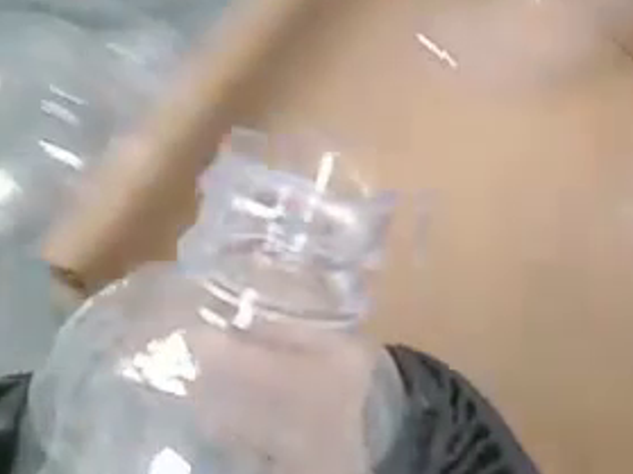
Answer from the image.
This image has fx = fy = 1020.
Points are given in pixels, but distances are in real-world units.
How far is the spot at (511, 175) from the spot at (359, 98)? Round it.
5 cm.
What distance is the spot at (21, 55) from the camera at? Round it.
25 cm.
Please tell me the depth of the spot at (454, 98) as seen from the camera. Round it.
29 cm.
